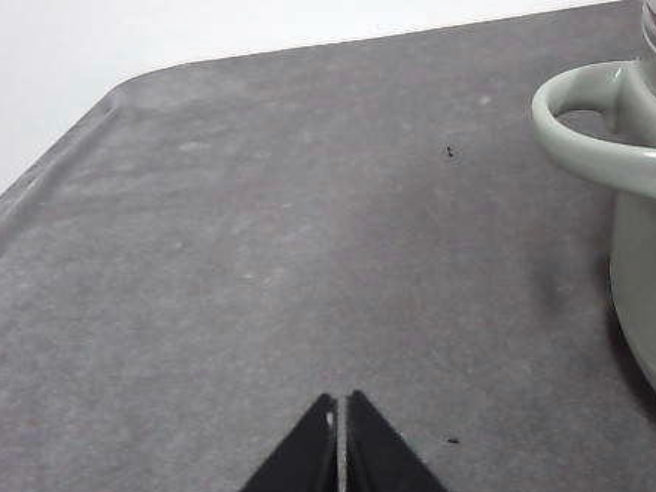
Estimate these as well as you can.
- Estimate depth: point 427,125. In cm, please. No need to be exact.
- 52 centimeters
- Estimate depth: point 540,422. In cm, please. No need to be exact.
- 26 centimeters
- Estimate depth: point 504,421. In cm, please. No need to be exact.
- 27 centimeters
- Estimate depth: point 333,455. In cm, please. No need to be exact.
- 10 centimeters
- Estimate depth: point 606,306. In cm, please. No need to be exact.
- 31 centimeters
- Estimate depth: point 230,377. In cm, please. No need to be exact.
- 32 centimeters
